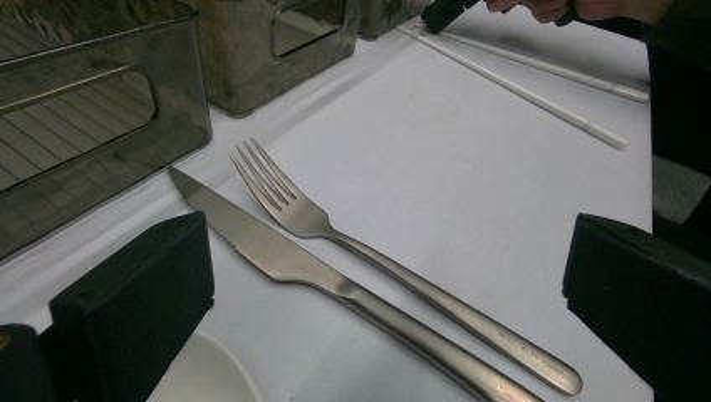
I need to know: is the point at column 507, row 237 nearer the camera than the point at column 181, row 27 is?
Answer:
no
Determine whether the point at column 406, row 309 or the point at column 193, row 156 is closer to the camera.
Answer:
Should be the point at column 406, row 309.
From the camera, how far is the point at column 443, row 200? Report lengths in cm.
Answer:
I'd say 22.3 centimetres.
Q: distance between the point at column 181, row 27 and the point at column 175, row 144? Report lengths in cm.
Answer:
The distance is about 6.3 centimetres.
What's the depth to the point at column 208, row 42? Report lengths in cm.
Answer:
Approximately 21.5 centimetres.
